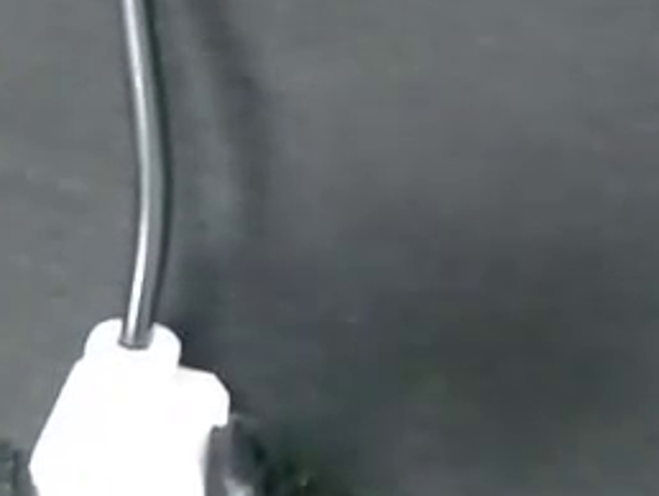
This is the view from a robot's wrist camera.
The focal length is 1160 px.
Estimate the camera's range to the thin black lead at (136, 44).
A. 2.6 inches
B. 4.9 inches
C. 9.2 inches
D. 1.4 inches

B. 4.9 inches

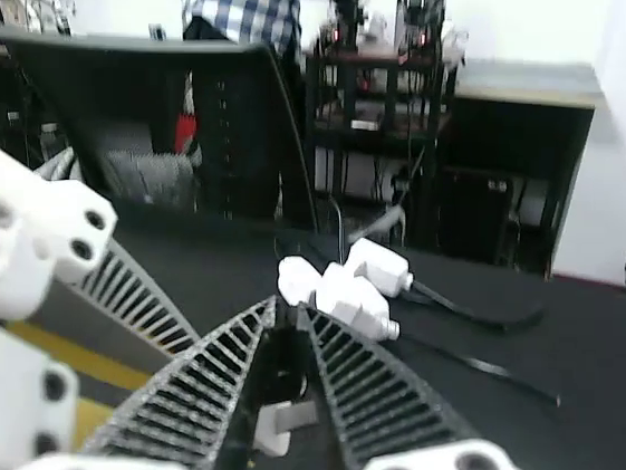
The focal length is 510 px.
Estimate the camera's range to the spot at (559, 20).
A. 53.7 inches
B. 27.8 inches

A. 53.7 inches

